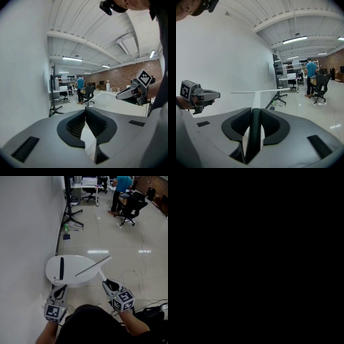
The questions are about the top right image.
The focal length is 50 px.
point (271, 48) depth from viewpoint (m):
2.54
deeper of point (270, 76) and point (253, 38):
point (270, 76)
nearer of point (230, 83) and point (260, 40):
point (230, 83)
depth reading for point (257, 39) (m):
1.39
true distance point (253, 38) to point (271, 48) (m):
1.73
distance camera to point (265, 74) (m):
1.62
